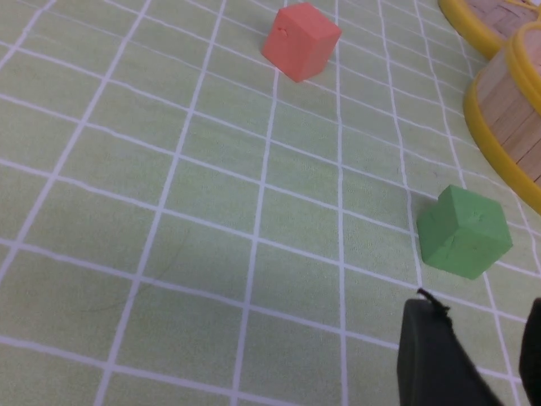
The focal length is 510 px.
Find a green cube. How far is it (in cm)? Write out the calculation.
Location: (462, 232)
Edges: (418, 216), (507, 250)
Span in pixels = √((507 - 418)² + (250 - 216)²) = 95 px
Actual span ≈ 5.4 cm
Depth = focal length × actual span / span in pixels = 510 × 5.4 / 95 = 29.0 cm
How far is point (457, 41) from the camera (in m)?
0.542
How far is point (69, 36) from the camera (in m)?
0.295
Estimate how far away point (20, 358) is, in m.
0.177
